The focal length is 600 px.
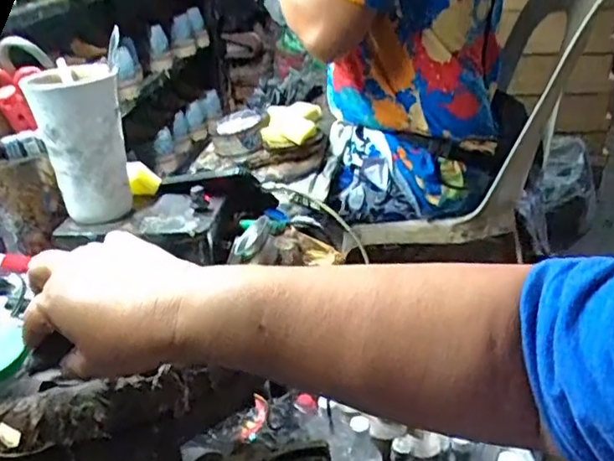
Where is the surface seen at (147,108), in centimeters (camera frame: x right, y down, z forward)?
(-36.0, -27.6, 135.0)

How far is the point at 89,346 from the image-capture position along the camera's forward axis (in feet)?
1.11

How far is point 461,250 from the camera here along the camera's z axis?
1.02 metres

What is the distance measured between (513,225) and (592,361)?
0.78m

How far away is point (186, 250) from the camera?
21.77 inches

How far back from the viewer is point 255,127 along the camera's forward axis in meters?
0.95

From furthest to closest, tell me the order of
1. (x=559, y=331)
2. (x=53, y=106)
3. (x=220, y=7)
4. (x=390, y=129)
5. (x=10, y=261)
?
1. (x=220, y=7)
2. (x=390, y=129)
3. (x=10, y=261)
4. (x=53, y=106)
5. (x=559, y=331)

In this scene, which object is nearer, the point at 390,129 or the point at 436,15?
the point at 436,15

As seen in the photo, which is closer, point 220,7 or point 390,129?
point 390,129

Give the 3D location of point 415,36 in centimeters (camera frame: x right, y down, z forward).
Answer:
(15.6, -27.7, 85.4)

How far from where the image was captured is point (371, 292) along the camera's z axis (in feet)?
1.03

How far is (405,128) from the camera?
2.999ft

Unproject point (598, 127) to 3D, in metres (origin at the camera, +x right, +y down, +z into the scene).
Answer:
(0.901, -0.317, 1.845)

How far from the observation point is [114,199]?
0.57 metres

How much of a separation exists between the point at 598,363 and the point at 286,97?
0.95 metres

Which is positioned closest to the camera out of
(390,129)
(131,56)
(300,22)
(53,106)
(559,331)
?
(559,331)

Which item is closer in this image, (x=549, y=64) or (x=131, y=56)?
(x=131, y=56)

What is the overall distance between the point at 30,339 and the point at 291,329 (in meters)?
0.20

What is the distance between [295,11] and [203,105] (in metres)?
0.89

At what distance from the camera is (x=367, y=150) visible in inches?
36.73

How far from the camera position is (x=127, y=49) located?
126.5cm

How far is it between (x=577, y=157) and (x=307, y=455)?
139.4 centimetres

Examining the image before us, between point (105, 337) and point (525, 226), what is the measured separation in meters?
0.84
